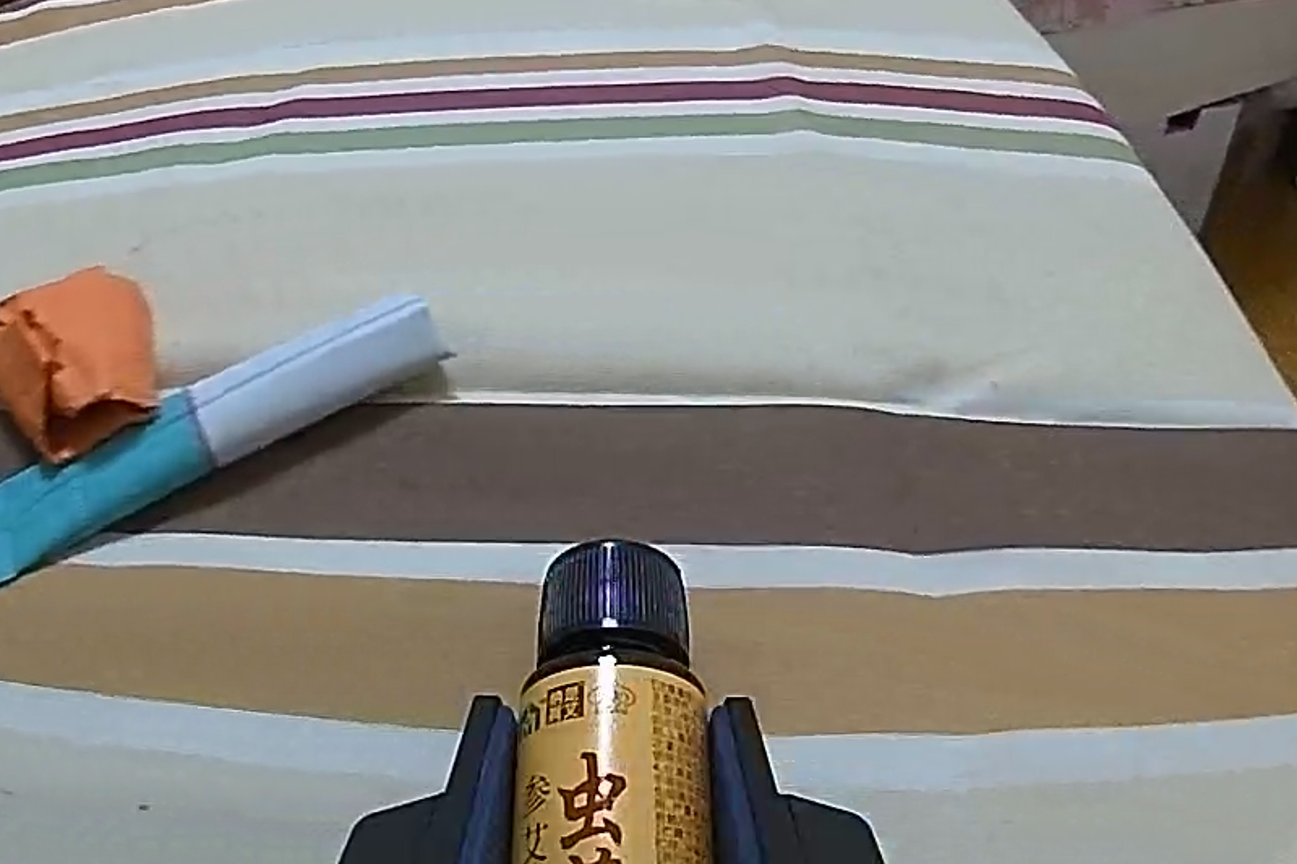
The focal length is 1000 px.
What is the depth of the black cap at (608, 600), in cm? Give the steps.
Real size ≈ 1.8 cm
Opposite edges: (541, 599), (686, 602)
Apparent size = √((686 - 541)² + (602 - 599)²) = 145 px
Depth = focal length · real size / apparent size = 1000 · 1.8 / 145 = 12.4 cm
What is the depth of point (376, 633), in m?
0.146
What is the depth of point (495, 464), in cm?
16.7
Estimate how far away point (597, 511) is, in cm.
16.0
